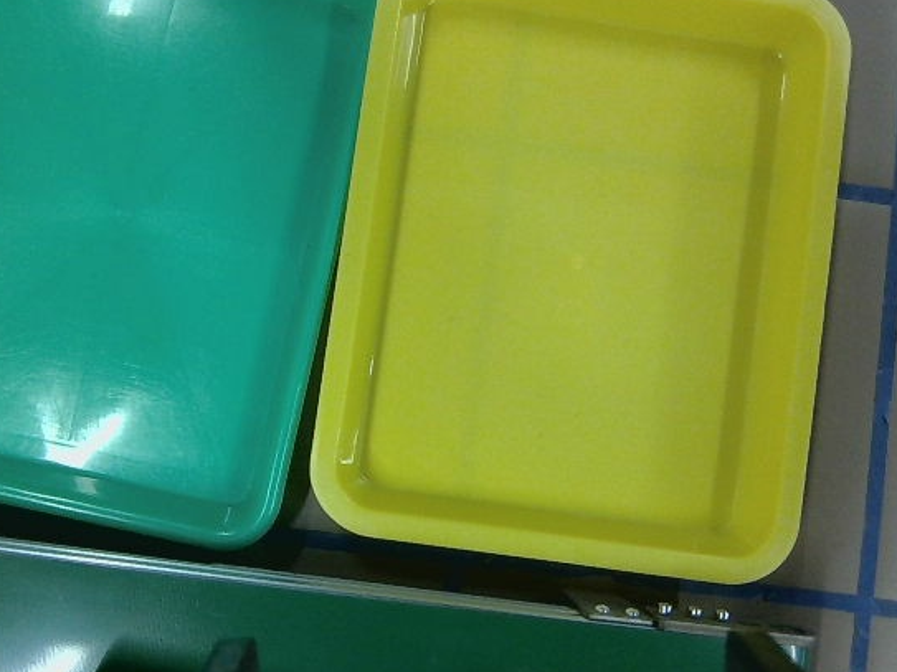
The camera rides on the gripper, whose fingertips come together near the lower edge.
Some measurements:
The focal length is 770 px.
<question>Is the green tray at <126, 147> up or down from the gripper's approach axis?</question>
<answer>up</answer>
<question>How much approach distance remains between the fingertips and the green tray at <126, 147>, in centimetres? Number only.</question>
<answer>29.6</answer>
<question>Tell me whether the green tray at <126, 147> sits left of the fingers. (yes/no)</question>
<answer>yes</answer>
